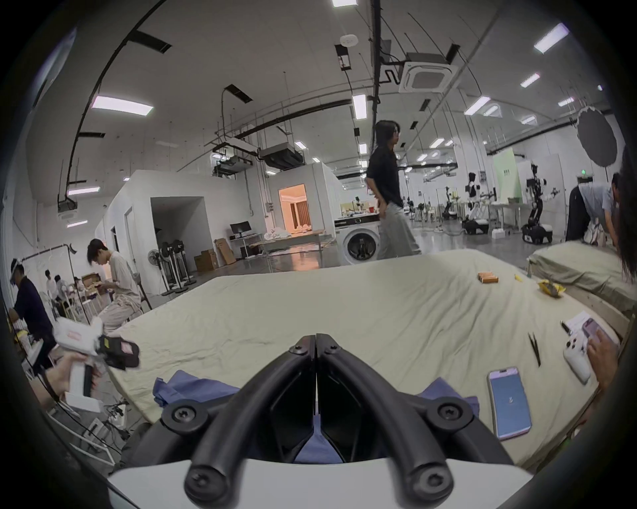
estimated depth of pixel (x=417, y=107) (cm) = 586
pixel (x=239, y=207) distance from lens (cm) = 665
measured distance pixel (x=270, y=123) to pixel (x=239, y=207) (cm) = 345
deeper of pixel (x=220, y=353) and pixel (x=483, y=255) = pixel (x=483, y=255)
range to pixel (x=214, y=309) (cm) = 81
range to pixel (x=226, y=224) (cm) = 597
